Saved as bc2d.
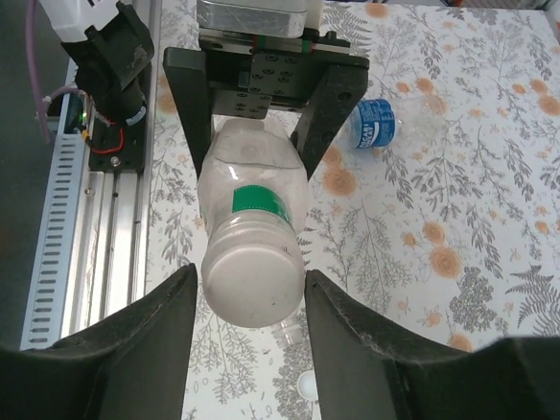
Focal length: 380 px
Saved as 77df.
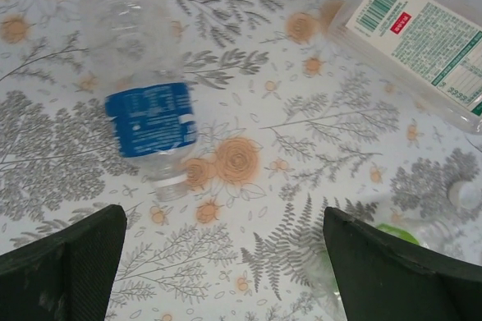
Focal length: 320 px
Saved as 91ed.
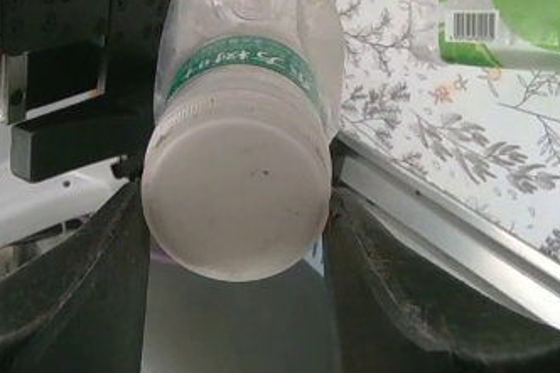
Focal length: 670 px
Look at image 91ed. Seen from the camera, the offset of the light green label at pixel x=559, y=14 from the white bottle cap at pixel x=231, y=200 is 148 mm right, 63 mm up and 171 mm forward.
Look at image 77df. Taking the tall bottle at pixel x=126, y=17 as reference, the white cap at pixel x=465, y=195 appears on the right side in the photo.
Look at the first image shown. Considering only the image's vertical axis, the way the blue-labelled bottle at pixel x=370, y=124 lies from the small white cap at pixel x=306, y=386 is up.
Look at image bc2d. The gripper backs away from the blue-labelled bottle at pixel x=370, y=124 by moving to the left.
